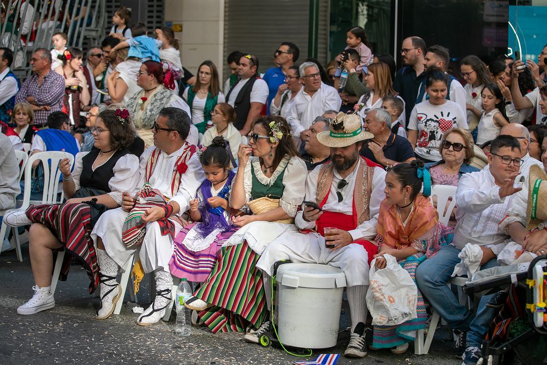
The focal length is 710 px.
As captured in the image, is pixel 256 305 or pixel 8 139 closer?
pixel 256 305

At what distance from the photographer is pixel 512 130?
200 inches

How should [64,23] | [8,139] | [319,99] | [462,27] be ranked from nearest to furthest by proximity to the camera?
[8,139]
[319,99]
[462,27]
[64,23]

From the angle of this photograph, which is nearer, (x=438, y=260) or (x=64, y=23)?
(x=438, y=260)

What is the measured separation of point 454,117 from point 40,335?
410cm

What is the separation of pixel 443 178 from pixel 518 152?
3.71ft

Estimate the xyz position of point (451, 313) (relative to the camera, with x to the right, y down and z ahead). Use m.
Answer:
(1.13, 0.84, 4.53)

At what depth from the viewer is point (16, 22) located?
10789 mm

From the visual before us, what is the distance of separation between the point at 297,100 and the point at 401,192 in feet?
11.2

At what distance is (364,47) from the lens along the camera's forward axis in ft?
29.4

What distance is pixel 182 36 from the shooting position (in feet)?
41.9

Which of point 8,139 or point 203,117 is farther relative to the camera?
point 203,117

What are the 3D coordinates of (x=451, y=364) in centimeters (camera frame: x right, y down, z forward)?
(111, 113, 441)

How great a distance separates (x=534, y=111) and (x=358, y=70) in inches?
89.7

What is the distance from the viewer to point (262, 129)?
5.37 metres

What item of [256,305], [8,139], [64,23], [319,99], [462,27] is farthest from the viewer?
[64,23]

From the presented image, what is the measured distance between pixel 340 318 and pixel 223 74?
803 centimetres

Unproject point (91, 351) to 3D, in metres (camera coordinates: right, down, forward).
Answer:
(-1.17, 1.09, 4.57)

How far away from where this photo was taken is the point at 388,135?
20.2 ft

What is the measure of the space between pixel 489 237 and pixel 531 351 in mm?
1233

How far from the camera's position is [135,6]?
11703 mm

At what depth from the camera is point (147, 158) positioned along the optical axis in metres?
5.82

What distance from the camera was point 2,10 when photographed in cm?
1112
